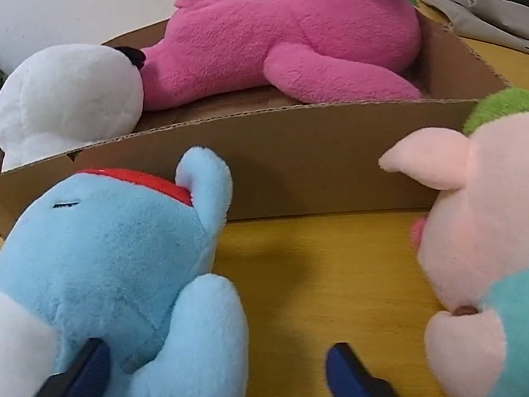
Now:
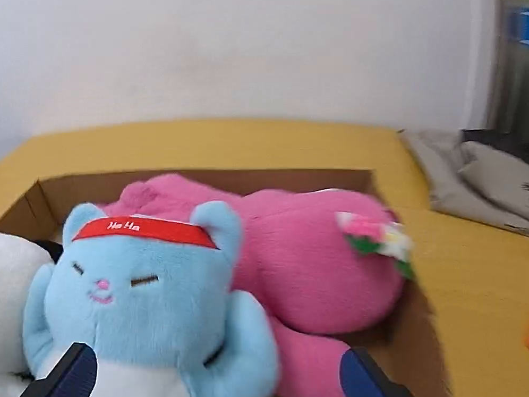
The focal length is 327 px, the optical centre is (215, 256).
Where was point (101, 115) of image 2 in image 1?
[135, 25]
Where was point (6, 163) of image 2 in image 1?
hidden
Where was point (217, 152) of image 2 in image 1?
hidden
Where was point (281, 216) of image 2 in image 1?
out of view
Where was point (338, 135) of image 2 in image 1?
out of view
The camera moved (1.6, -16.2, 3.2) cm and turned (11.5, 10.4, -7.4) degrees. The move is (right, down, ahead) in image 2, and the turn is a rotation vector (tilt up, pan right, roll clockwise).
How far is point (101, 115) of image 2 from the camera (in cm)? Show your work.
Same point in image 1: (135, 25)
Lens distortion: too large to triangulate
Estimated depth: about 82.2 cm
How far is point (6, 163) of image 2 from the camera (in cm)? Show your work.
Same point in image 1: hidden, so can't triangulate
Estimated depth: about 74.7 cm
